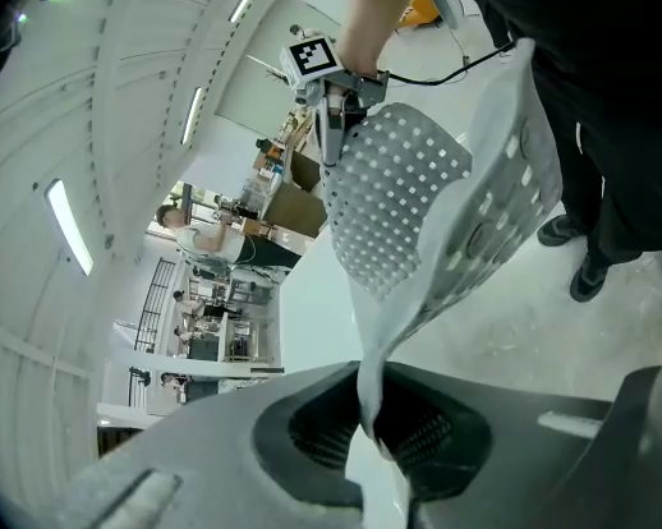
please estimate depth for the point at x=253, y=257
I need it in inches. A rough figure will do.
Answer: 71
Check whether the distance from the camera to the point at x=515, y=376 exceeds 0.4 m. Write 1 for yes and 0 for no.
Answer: 1
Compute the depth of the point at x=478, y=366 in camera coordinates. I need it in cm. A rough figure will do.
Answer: 66
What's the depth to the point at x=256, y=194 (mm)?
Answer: 5678
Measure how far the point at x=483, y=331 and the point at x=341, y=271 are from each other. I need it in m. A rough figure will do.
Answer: 0.72
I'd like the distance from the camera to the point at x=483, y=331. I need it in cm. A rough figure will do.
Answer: 69
